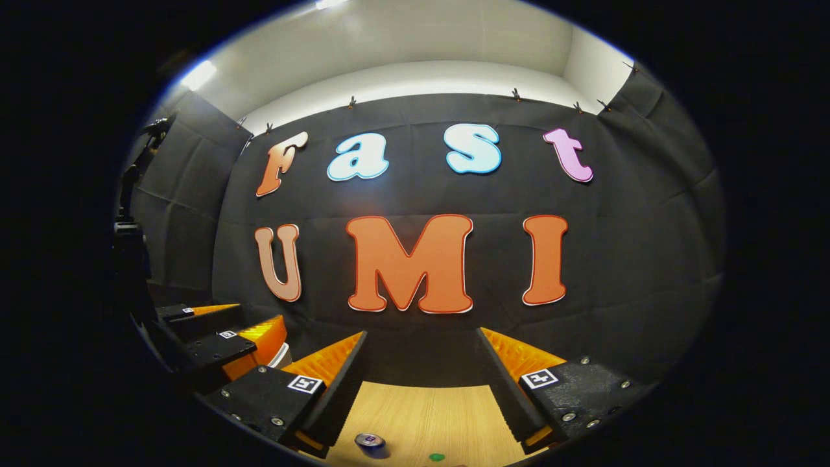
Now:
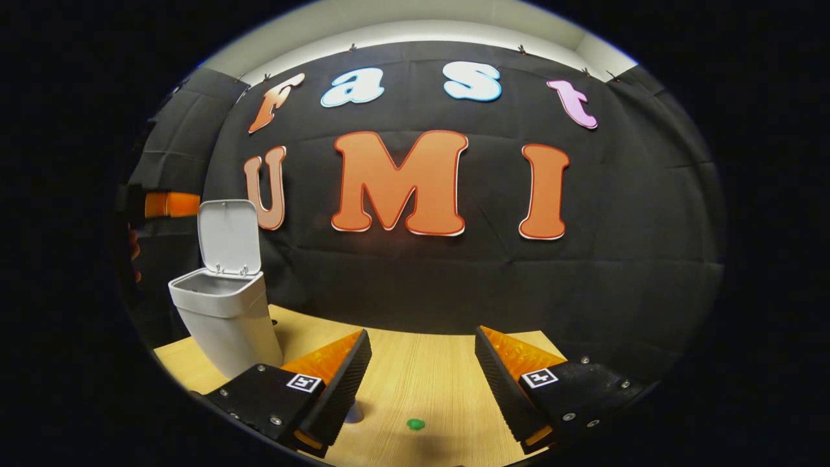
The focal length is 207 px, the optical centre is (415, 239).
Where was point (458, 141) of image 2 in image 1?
[464, 225]
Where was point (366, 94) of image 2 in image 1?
[371, 168]
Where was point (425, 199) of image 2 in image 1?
[435, 283]
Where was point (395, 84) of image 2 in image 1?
[399, 155]
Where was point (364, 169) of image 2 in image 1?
[376, 256]
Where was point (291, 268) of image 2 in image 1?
[308, 334]
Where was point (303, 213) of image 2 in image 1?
[318, 287]
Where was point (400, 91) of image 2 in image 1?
[404, 164]
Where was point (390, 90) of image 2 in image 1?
[395, 163]
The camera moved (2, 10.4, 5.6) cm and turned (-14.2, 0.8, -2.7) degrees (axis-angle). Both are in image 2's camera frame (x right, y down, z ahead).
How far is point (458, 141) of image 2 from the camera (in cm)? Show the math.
Same point in image 1: (464, 225)
Lens distortion: too large to triangulate
Depth by eye ≈ 46.1 cm
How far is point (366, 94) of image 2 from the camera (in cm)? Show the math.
Same point in image 1: (371, 168)
Lens distortion: too large to triangulate
Depth by eye ≈ 48.2 cm
